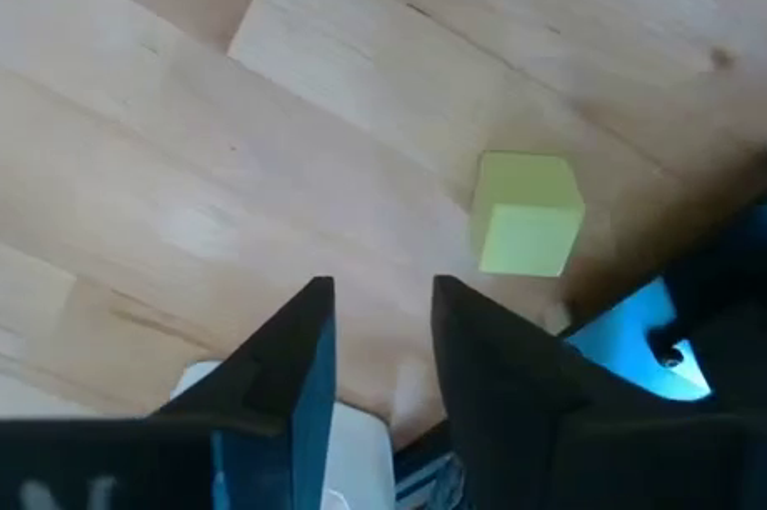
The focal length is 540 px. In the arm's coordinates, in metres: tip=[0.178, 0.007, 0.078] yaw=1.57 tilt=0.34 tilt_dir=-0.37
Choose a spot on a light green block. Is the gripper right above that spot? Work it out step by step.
Light green block: pixel (529, 212)
Going straight down, the gripper lands at: (412, 103)
Offset right in the image ≈ 0.036 m
Offset up in the image ≈ -0.016 m
Image right, in the arm's axes = (cos(yaw), sin(yaw)) = (cos(1.57), sin(1.57)) = (0.001, 1.000)
Image up, in the arm's axes = (-sin(yaw), cos(yaw)) = (-1.000, 0.001)
Move = offset right × image right + offset up × image up = 0.036 × (0.001, 1.000) + (-0.016) × (-1.000, 0.001) = (0.016, 0.036) m
New position = tip + move = (0.178, 0.007) + (0.016, 0.036) = (0.194, 0.043) m
Distance to move = √(0.016² + 0.036²) = 0.039 m
Lined up (within 0.02 m)? 0.039 ≥ 0.02, so no
